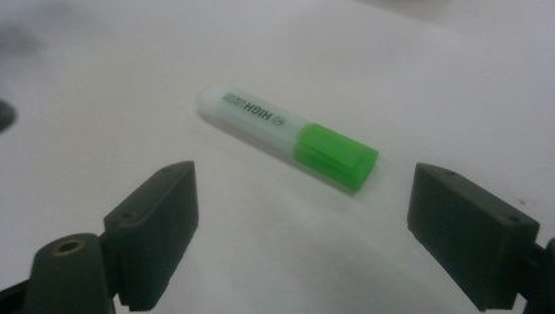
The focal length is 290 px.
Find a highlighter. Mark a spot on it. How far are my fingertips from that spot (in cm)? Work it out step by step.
Where the fingertips would meet: pixel (299, 173), depth: about 11.2 cm
Highlighter: pixel (288, 138), depth: about 16.5 cm
Forward = object depth - fingertip depth = 16.5 - 11.2 = 5.3 cm
Right of the fingertips: about -0.2 cm
Down from the fingertips: about -1.7 cm
Total distance = sqrt(forward^2 + right^2 + down^2) = sqrt(5.3^2 + (-0.2)^2 + (-1.7)^2) = 5.6 cm
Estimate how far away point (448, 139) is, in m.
0.17
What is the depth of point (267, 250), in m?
0.14
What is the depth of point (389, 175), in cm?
15.7
